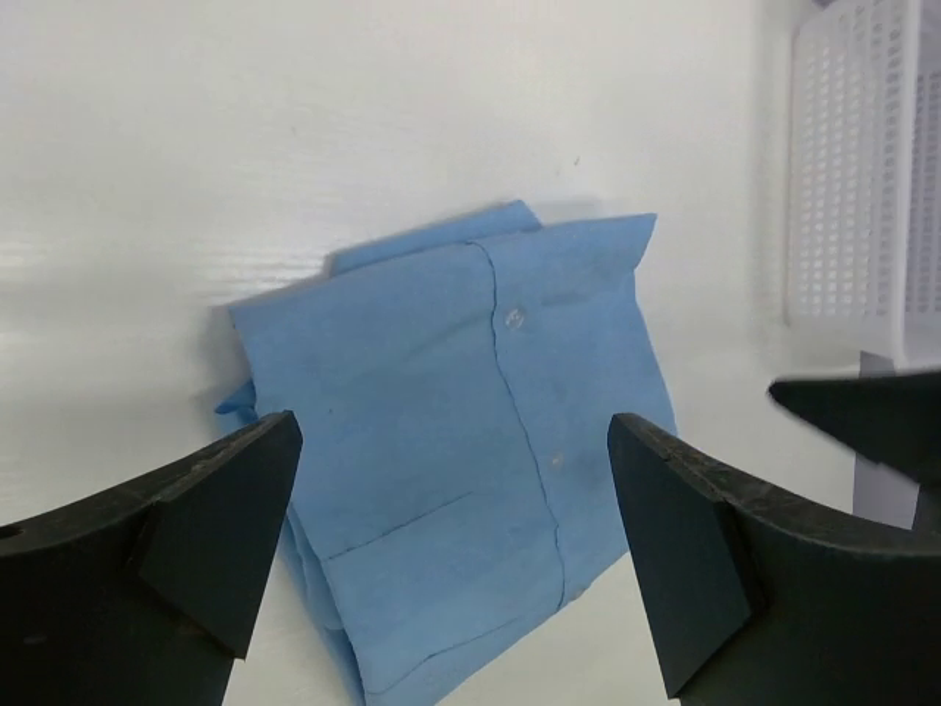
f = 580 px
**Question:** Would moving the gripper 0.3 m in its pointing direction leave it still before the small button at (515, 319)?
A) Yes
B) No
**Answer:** B)

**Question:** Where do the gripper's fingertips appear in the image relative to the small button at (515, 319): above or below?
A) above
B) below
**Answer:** B)

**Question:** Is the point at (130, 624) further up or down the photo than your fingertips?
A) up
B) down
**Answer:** B)

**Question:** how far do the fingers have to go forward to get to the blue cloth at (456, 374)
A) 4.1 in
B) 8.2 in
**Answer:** A)

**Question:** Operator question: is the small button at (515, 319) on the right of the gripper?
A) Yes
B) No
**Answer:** A)

